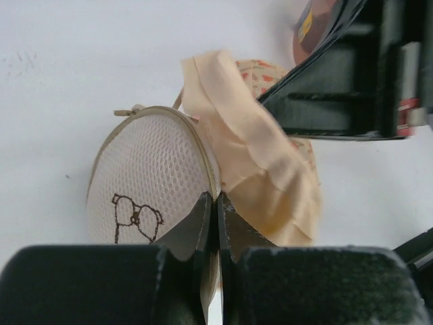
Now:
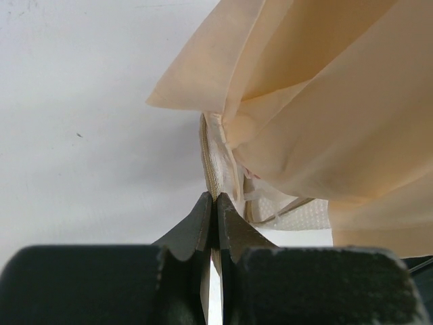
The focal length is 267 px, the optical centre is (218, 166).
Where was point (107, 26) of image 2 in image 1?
[95, 83]
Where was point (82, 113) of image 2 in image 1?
[70, 157]
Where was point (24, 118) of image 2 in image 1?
[17, 163]
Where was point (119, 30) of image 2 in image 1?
[105, 86]
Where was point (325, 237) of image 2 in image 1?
hidden
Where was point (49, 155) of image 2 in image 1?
[39, 195]
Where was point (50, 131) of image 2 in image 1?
[41, 174]
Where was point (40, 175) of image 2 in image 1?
[30, 214]
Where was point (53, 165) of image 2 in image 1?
[43, 204]
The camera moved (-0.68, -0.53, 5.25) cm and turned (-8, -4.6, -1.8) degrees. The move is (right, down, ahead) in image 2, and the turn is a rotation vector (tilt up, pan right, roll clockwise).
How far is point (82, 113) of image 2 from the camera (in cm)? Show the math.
Match in image 1: (70, 157)
Lens distortion: small
Without the rotation = (70, 157) rotated by (8, 4.6, 1.8) degrees = (96, 116)
Parallax in x = 96 - 82 = 14 px
Pixels from centre = 96 - 218 = -122 px
Depth = (focal length * move right - pixels from centre * move ahead) / parallax = (267 * (-0.68) - (-122) * 5.25) / 14 = (-181.56 - (-640.5)) / 14 = 458.94 / 14 = 32.8 cm
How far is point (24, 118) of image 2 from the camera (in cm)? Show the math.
Match in image 1: (17, 163)
Lens distortion: small
Without the rotation = (17, 163) rotated by (8, 4.6, 1.8) degrees = (47, 121)
Parallax in x = 47 - 24 = 23 px
Pixels from centre = 47 - 218 = -171 px
Depth = (focal length * move right - pixels from centre * move ahead) / parallax = (267 * (-0.68) - (-171) * 5.25) / 23 = (-181.56 - (-897.75)) / 23 = 716.19 / 23 = 31.1 cm
